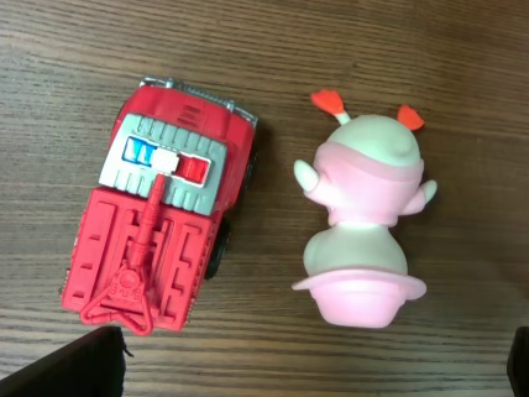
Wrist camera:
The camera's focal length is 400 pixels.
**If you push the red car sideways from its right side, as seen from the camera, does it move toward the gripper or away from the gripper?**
Away from the gripper

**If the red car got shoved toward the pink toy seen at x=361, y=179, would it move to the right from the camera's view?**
Yes

